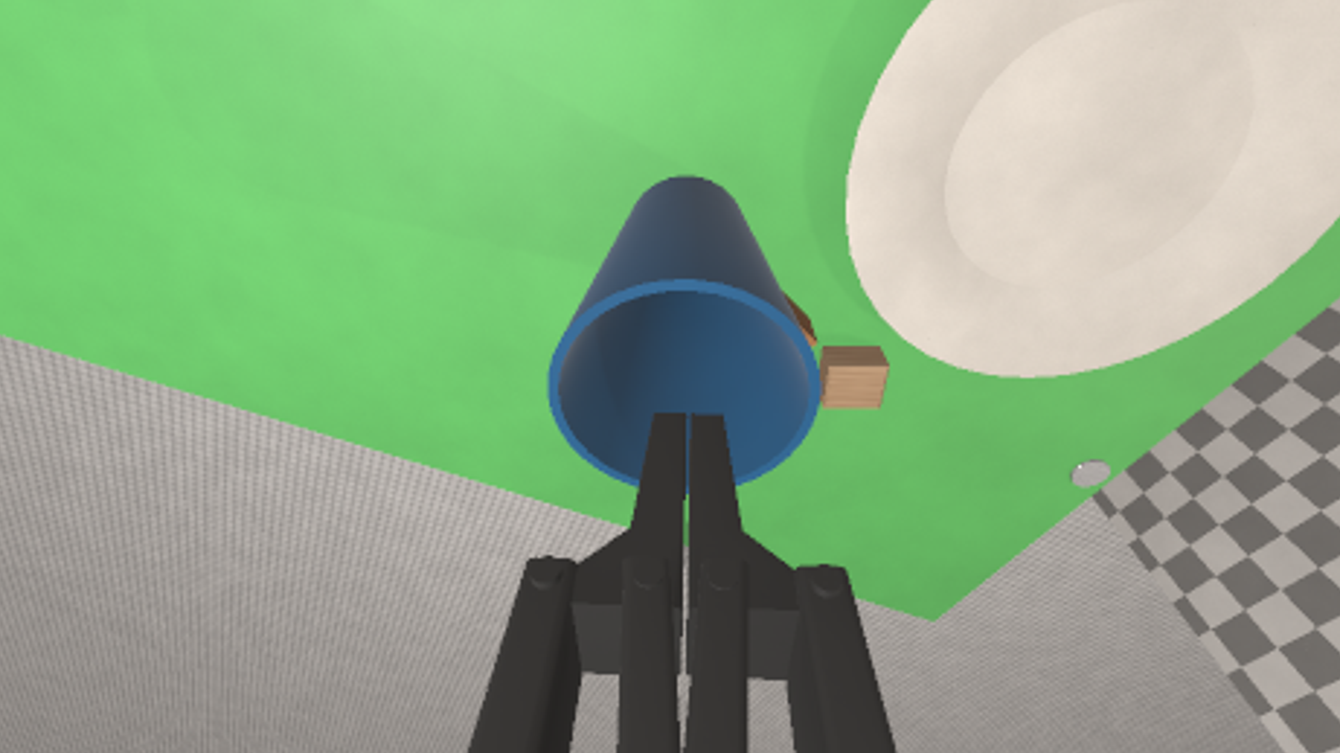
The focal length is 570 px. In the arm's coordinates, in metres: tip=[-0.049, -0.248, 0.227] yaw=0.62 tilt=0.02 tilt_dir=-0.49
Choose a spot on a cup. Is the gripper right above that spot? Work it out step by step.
Cup: at (684, 338)
Going straight down, the gripper lands at: (689, 212)
Offset right in the image ≈ -0.001 m
Offset up in the image ≈ -0.037 m
Image right, in the arm's axes = (cos(yaw), sin(yaw)) = (cos(0.62), sin(0.62)) = (0.814, 0.581)
Image up, in the arm's axes = (-sin(yaw), cos(yaw)) = (-0.581, 0.814)
Move = offset right * image right + offset up * image up = -0.001 * (0.814, 0.581) + (-0.037) * (-0.581, 0.814) = (0.021, -0.031) m
Goal = tip + move = (-0.049, -0.248) + (0.021, -0.031) = (-0.028, -0.279) m
Distance to move = sqrt(0.021^2 + (-0.031)^2) = 0.037 m
Lined up (within 0.02 m)? 0.037 >= 0.02, so no
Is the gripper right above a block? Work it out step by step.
Block: at (853, 376)
Going straight down, the gripper lands at: (689, 212)
Offset right in the image ≈ 0.078 m
Offset up in the image ≈ -0.074 m
Image right, in the arm's axes = (cos(yaw), sin(yaw)) = (cos(0.62), sin(0.62)) = (0.814, 0.581)
Image up, in the arm's axes = (-sin(yaw), cos(yaw)) = (-0.581, 0.814)
Move = offset right * image right + offset up * image up = 0.078 * (0.814, 0.581) + (-0.074) * (-0.581, 0.814) = (0.106, -0.015) m
Goal = tip + move = (-0.049, -0.248) + (0.106, -0.015) = (0.057, -0.263) m
Distance to move = sqrt(0.106^2 + (-0.015)^2) = 0.107 m
Lined up (within 0.02 m)? 0.107 >= 0.02, so no
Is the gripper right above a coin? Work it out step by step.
Coin: at (1091, 472)
Going straight down, the gripper lands at: (689, 212)
Offset right in the image ≈ 0.227 m
Offset up in the image ≈ -0.151 m
Image right, in the arm's axes = (cos(yaw), sin(yaw)) = (cos(0.62), sin(0.62)) = (0.814, 0.581)
Image up, in the arm's axes = (-sin(yaw), cos(yaw)) = (-0.581, 0.814)
Move = offset right * image right + offset up * image up = 0.227 * (0.814, 0.581) + (-0.151) * (-0.581, 0.814) = (0.273, 0.009) m
Goal = tip + move = (-0.049, -0.248) + (0.273, 0.009) = (0.224, -0.239) m
Distance to move = sqrt(0.273^2 + 0.009^2) = 0.273 m
Lined up (within 0.02 m)? 0.273 >= 0.02, so no
